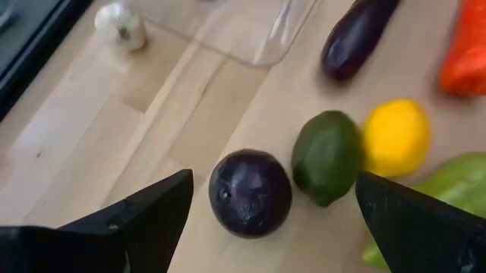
> Tell me the distance from the camera to the long shiny eggplant at 355,37. Answer in cm. Number only.
21.2
> The small white garlic bulb at 121,24 closer than 50 cm to the fingertips? Return a boolean.
true
> Tell me whether the long shiny eggplant at 355,37 is left or right of the end effector.
right
